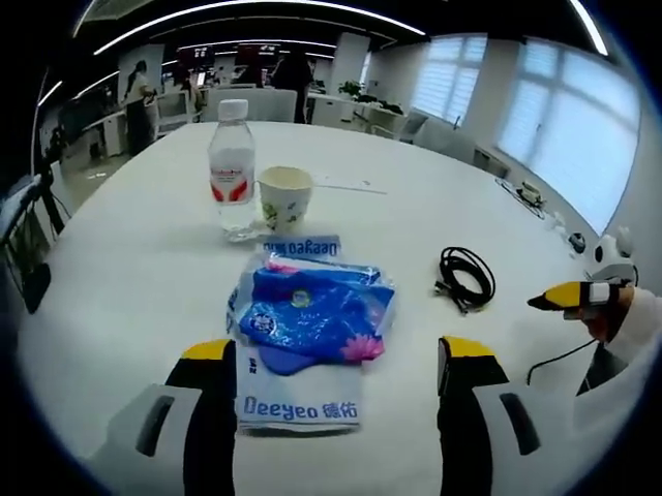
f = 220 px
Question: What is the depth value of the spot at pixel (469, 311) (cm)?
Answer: Around 25.9 cm

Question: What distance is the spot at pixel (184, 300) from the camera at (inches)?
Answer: Around 7.5 in

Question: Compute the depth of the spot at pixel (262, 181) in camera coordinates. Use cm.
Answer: Around 25.3 cm

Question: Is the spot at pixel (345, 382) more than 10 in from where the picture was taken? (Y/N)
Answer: N

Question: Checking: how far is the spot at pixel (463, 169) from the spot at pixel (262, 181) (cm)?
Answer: Around 103.0 cm

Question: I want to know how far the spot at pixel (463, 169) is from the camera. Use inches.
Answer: Around 36.1 in

